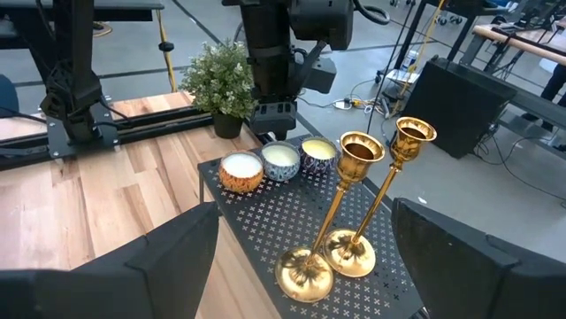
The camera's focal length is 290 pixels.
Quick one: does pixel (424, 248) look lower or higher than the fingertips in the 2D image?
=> lower
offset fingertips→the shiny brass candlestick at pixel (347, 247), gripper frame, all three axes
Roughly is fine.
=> right 7 cm, down 17 cm, forward 20 cm
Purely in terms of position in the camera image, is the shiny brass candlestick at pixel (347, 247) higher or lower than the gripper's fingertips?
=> lower
